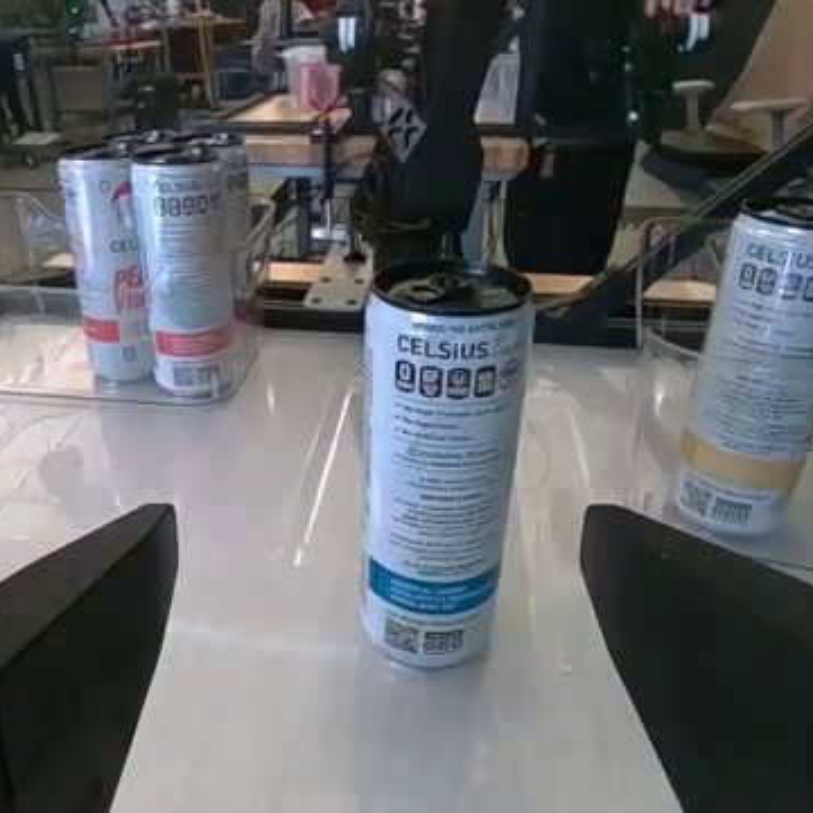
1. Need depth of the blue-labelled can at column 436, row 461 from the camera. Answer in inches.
9.9in
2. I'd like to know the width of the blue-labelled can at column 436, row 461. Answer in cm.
5.3cm
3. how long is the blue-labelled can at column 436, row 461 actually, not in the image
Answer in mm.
161mm
